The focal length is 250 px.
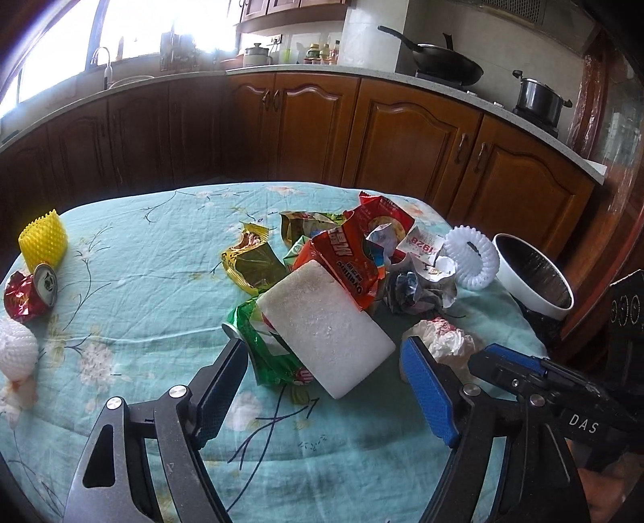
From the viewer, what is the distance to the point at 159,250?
0.27 meters

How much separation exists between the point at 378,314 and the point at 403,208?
0.868 ft

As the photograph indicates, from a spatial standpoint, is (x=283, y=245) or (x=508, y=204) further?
(x=508, y=204)

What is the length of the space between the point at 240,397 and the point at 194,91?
143.9cm

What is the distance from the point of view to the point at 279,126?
3.302 ft

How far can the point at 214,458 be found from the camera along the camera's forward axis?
126 millimetres

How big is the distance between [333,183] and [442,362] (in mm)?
953

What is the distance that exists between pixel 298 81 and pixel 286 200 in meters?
0.80

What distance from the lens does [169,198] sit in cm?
36.7

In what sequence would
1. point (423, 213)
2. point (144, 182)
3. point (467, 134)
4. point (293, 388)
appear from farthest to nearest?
1. point (144, 182)
2. point (467, 134)
3. point (423, 213)
4. point (293, 388)

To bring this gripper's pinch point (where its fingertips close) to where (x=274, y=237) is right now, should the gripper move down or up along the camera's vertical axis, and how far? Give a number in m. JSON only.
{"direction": "up", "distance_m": 0.075}

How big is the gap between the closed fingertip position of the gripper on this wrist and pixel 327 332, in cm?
3.7

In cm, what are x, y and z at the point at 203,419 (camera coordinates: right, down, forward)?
(-3.9, 4.8, 6.2)

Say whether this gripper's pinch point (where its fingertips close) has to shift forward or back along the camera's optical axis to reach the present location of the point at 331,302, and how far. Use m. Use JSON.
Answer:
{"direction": "forward", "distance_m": 0.043}

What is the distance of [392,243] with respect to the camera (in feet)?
0.85

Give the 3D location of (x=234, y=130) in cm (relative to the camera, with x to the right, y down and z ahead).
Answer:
(-52.0, -77.2, 117.7)

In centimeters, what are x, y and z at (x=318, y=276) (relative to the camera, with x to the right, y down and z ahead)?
(-0.6, 0.6, 17.6)

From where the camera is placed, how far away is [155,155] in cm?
98.0

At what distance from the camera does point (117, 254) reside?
25.2 cm

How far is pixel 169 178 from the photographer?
112.8cm

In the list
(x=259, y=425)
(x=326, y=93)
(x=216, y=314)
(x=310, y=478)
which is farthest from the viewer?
(x=326, y=93)

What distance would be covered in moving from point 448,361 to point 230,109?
148.4 centimetres

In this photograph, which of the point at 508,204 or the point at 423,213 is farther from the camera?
the point at 508,204

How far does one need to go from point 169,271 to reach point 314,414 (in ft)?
0.72

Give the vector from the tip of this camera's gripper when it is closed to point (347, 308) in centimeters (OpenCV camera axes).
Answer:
(1.5, -0.7, 4.4)

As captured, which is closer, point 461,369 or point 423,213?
point 461,369

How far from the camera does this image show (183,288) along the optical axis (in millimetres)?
236
